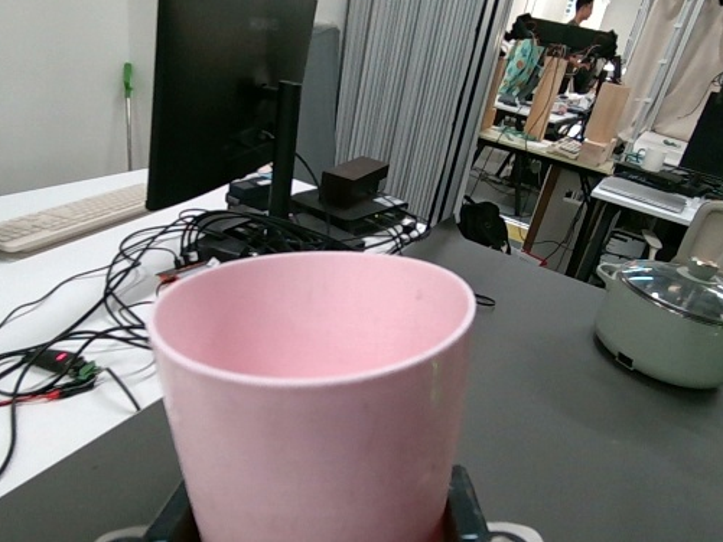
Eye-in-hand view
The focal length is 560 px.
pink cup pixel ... (x=316, y=437)
